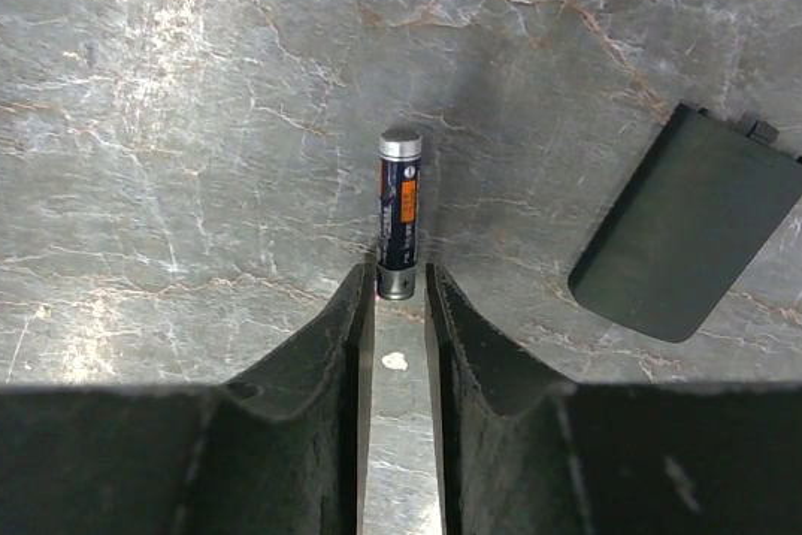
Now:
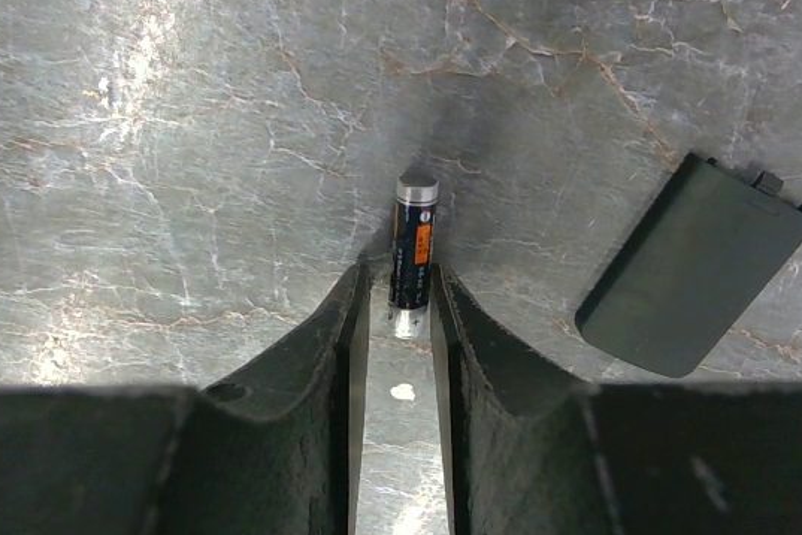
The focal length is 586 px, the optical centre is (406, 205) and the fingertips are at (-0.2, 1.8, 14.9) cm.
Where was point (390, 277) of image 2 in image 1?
[378, 239]
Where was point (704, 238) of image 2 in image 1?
[697, 192]
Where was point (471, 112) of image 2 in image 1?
[452, 66]
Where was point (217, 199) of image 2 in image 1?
[200, 161]
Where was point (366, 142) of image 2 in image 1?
[347, 99]
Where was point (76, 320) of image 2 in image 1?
[66, 288]
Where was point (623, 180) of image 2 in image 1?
[612, 133]
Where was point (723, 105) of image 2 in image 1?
[713, 52]
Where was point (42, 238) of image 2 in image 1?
[29, 204]
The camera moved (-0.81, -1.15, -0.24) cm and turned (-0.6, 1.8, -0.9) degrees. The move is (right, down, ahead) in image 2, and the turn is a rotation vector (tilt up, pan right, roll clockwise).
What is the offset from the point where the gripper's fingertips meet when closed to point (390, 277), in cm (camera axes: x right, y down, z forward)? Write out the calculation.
In image 1: (378, 239)
Lens distortion: small
With the camera's turn undone = (378, 239) rotated by (0.6, -1.8, 0.9) degrees = (359, 232)
Shift in y = 232 − 277 = -45 px
Pixels from centre = 232 − 205 = 27 px
Depth = (focal length × move down − pixels from centre × move ahead) ÷ shift = (586 × (-1.15) − 27 × (-0.24)) ÷ (-45) = (-673.9 − (-6.48)) ÷ (-45) = -667.42 ÷ (-45) = 14.8 cm
Right of the camera = (x − centre x) × depth ÷ focal length = (390 − 406) × 14.8 ÷ 586 = -0.4 cm
Down from the camera = (y − centre y) × depth ÷ focal length = (277 − 205) × 14.8 ÷ 586 = 1.8 cm
From the fingertips = (right, down, depth) − fingertips = (-0.4, 1.8, 14.8) − (-0.2, 1.8, 14.9) = (-0.2, 0.0, -0.1) cm
If I closed now, would that point be between the fingertips? yes
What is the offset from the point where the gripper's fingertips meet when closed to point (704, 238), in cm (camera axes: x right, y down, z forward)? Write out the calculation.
In image 1: (697, 192)
Lens distortion: small
With the camera's turn undone = (697, 192) rotated by (0.6, -1.8, 0.9) degrees = (675, 190)
Shift in y = 190 − 238 = -48 px
Pixels from centre = 190 − 205 = -15 px
Depth = (focal length × move down − pixels from centre × move ahead) ÷ shift = (586 × (-1.15) − (-15) × (-0.24)) ÷ (-48) = (-673.9 − 3.6) ÷ (-48) = -677.5 ÷ (-48) = 14.1 cm
Right of the camera = (x − centre x) × depth ÷ focal length = (704 − 406) × 14.1 ÷ 586 = 7.2 cm
Down from the camera = (y − centre y) × depth ÷ focal length = (238 − 205) × 14.1 ÷ 586 = 0.8 cm
From the fingertips = (right, down, depth) − fingertips = (7.2, 0.8, 14.1) − (-0.2, 1.8, 14.9) = (7.4, -1.0, -0.8) cm
If I closed now, would that point be between the fingertips? no
